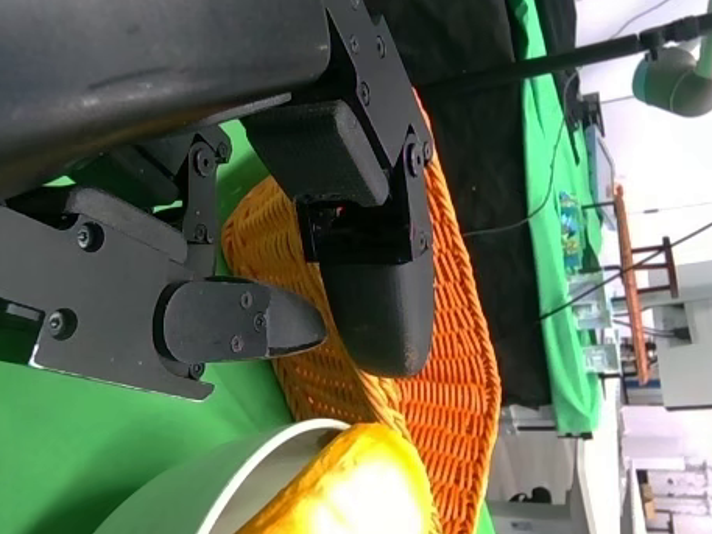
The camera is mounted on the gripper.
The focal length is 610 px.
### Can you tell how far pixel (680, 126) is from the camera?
71.8 inches

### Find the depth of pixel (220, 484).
7.2 inches

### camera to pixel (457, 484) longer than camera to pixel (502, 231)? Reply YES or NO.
NO

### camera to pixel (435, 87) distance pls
33.9 inches

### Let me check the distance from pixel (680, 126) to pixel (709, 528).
221.6 inches

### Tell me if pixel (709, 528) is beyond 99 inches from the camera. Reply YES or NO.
YES

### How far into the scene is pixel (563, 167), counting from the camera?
41.6 inches

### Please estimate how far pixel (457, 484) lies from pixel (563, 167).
29.4 inches

